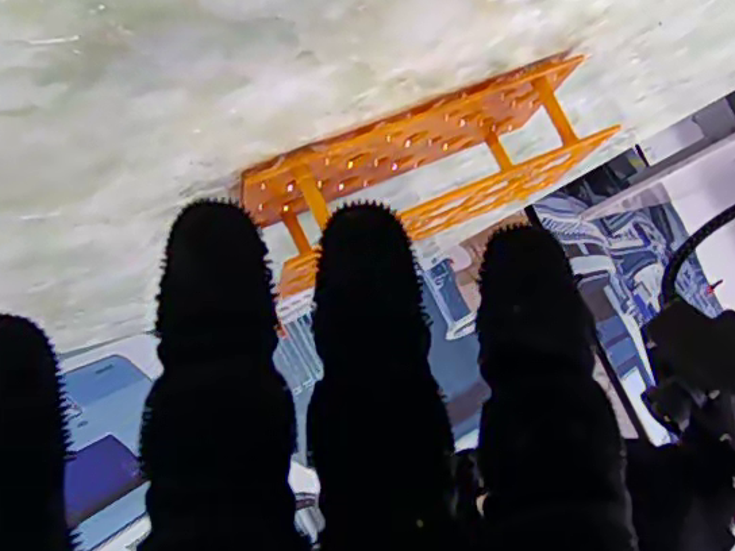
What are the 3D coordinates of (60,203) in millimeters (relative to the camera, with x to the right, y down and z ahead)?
(-128, -30, 313)

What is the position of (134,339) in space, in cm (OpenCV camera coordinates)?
(-27.1, 7.5, 86.9)

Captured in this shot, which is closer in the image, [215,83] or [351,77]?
[215,83]

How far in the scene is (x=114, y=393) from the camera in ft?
2.639

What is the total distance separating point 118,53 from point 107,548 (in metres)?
0.602

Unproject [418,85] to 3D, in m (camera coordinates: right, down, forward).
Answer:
(0.026, -0.095, 0.370)

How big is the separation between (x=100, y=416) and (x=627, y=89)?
23.72 inches

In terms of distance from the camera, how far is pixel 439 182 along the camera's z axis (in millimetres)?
608

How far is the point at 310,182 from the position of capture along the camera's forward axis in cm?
38.3

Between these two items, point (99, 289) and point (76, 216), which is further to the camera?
point (99, 289)

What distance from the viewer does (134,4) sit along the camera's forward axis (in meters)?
0.207

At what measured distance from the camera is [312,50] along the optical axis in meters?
0.283

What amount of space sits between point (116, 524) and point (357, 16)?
610mm

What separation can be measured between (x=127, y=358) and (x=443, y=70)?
1.975ft

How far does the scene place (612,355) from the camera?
5.891 ft

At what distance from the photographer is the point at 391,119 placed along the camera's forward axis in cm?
39.6

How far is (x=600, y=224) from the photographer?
7.282 ft

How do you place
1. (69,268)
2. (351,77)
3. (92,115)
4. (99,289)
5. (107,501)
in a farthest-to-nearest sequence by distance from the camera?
1. (107,501)
2. (99,289)
3. (69,268)
4. (351,77)
5. (92,115)

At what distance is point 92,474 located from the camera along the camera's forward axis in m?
0.732

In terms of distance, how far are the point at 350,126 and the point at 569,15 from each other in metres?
0.122

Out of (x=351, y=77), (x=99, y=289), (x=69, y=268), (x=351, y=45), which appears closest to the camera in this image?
(x=351, y=45)

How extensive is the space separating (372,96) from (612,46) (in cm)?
19.0

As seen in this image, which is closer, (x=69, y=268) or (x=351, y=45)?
(x=351, y=45)
